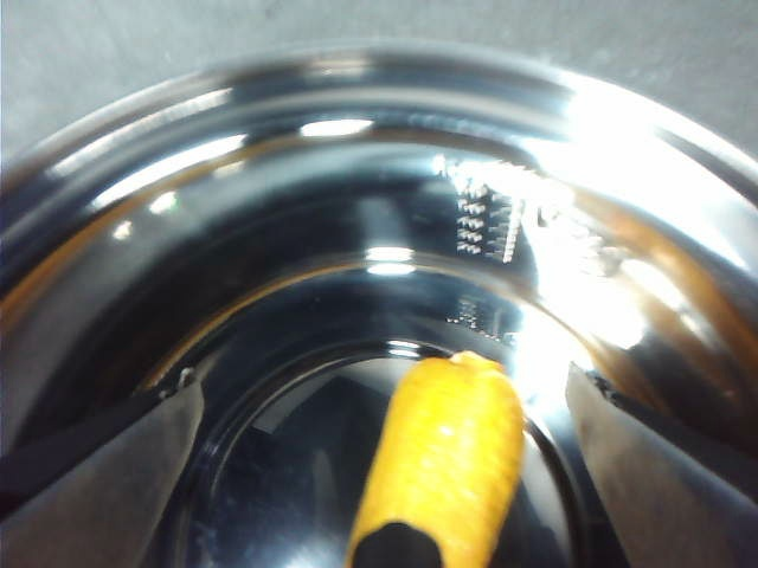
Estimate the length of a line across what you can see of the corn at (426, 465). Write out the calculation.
Real size: about 3.9 cm
Edges: (377, 450), (515, 492)
Size in the image = sqrt((515 - 377)^2 + (492 - 450)^2) = 144 px
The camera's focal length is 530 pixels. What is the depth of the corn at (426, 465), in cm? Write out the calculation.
Distance from the camera = focal length * real size / size in the image = 530 * 3.9 / 144 = 14.4 cm
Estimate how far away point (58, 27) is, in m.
0.369
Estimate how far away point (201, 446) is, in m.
0.196
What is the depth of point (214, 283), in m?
0.177
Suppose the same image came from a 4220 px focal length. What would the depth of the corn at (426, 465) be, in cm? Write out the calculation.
Distance from the camera = focal length * real size / size in the image = 4220 * 3.9 / 144 = 114.3 cm
